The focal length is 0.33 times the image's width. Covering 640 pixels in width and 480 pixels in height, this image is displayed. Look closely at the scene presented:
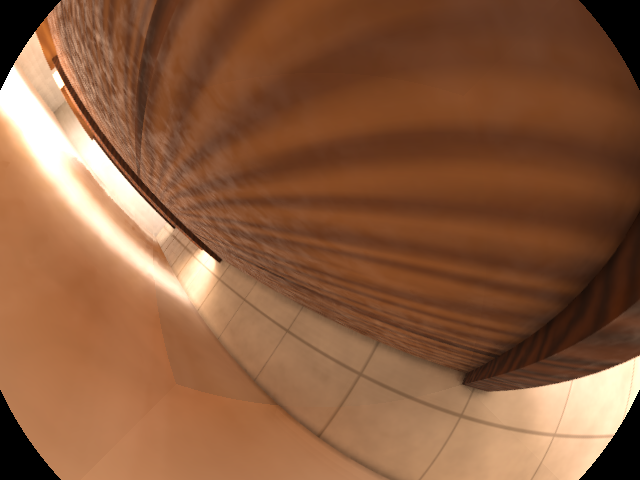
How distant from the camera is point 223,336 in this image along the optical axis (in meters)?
1.057

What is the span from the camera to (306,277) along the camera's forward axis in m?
0.441

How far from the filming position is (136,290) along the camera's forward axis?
28.35 inches

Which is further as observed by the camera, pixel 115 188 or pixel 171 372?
pixel 115 188

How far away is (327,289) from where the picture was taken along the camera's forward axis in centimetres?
43.0

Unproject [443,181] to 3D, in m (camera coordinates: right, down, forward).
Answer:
(0.067, -0.032, 0.099)

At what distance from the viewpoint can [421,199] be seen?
11.8 cm

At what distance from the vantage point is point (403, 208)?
13.4 centimetres

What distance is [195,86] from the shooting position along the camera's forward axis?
12.8 cm

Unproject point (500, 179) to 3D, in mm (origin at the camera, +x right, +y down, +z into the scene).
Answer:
(88, -30, 75)

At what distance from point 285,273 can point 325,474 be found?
0.583 m

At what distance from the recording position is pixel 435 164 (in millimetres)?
94

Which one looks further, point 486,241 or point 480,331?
point 480,331

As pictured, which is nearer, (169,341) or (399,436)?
(399,436)

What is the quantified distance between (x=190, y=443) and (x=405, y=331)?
1.652ft

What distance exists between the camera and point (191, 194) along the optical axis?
437 mm

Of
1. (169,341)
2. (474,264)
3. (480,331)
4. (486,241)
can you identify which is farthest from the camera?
(169,341)

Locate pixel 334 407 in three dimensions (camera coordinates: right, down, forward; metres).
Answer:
(0.052, 0.605, 0.602)

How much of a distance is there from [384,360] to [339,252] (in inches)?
24.17

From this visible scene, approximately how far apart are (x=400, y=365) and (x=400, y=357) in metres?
0.030

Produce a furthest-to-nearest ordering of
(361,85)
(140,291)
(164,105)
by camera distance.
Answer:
1. (140,291)
2. (164,105)
3. (361,85)

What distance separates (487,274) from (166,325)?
101.9 cm

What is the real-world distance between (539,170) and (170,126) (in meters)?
0.362
